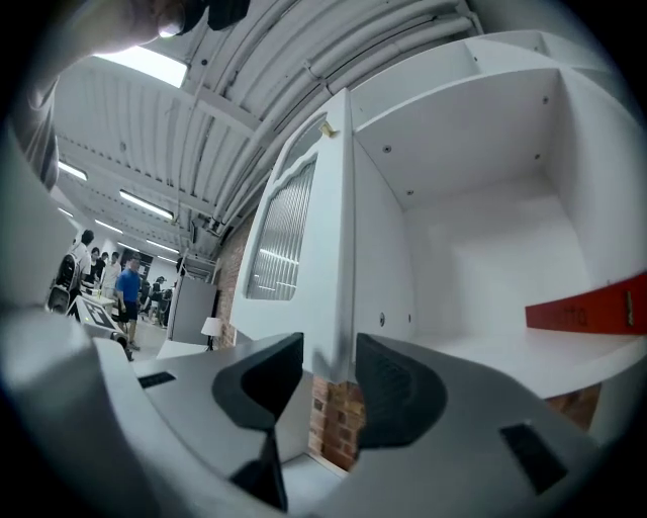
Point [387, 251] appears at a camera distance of 8.2 inches.
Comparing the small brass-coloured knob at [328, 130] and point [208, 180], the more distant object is point [208, 180].
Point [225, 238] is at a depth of 113.8 inches.
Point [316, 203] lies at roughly 7.0 inches from the camera.
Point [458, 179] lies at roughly 9.5 inches from the camera.
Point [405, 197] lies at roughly 12.9 inches from the camera.
